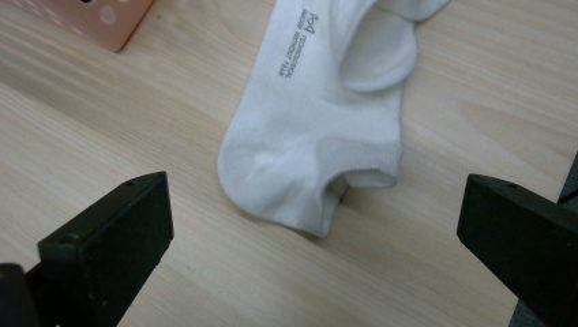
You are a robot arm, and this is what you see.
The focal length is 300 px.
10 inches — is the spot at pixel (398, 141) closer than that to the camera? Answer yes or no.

yes

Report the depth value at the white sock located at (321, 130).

Looks like 6.3 inches.

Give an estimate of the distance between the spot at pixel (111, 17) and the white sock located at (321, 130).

roughly 5.1 inches

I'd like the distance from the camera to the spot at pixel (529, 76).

Estimated at 6.0 inches.

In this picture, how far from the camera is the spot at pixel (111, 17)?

6.3 inches or so.

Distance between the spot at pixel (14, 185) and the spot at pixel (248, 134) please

Around 5.6 inches, point to point.

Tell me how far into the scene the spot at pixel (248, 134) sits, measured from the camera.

Looks like 6.4 inches.

